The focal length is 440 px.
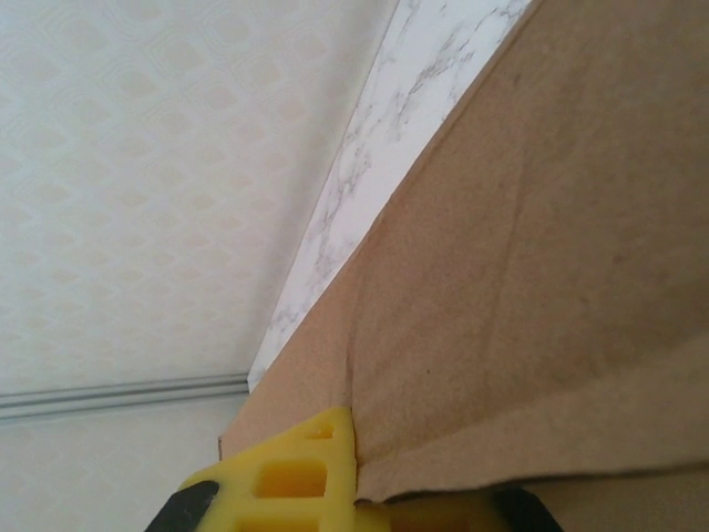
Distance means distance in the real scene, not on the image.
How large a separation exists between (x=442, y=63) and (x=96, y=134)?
1.017 ft

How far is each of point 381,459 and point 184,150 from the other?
1.413ft

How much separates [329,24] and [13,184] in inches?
12.90

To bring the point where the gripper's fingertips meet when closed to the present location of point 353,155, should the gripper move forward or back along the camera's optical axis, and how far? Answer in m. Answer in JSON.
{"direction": "forward", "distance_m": 0.334}

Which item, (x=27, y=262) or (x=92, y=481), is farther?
(x=92, y=481)

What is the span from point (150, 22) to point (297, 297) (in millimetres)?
331

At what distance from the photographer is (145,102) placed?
1.267 ft

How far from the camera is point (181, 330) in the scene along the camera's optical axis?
26.30 inches

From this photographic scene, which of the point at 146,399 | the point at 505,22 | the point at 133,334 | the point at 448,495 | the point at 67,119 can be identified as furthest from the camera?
the point at 146,399

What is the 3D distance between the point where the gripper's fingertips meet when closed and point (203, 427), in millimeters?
763

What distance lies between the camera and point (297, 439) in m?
0.08

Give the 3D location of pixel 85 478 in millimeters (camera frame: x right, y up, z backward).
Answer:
(-403, -313, -648)

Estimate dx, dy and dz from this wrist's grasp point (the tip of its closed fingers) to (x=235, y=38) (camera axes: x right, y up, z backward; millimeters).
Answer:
(-102, 234, -277)

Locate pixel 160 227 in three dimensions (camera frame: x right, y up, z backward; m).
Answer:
(-0.224, 0.048, -0.500)

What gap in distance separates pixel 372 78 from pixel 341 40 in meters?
0.05

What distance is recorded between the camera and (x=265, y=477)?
70 mm

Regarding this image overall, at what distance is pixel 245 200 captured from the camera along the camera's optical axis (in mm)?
509

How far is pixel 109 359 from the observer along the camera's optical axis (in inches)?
26.10

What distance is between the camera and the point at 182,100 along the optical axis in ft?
1.30

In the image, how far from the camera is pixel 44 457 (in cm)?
64.5

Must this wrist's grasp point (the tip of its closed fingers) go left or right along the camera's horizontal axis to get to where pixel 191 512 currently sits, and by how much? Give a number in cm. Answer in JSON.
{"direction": "left", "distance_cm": 2.2}

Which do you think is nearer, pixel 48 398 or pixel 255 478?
pixel 255 478

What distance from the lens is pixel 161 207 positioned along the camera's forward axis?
0.48 m

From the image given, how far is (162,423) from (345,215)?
542 mm

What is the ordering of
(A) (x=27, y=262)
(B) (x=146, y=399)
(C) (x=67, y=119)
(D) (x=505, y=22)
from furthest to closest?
(B) (x=146, y=399) → (A) (x=27, y=262) → (C) (x=67, y=119) → (D) (x=505, y=22)

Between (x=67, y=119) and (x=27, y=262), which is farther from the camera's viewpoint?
(x=27, y=262)

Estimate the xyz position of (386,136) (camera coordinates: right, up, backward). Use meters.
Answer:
(0.027, 0.114, -0.374)
